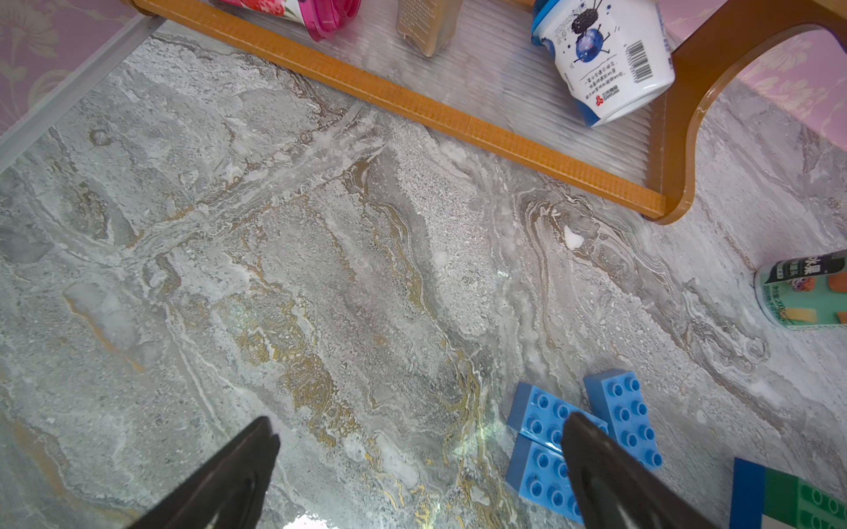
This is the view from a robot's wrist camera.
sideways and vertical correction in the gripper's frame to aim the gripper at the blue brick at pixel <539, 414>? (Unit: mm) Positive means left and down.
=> (-83, 93)
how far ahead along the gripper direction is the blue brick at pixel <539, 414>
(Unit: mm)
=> 76
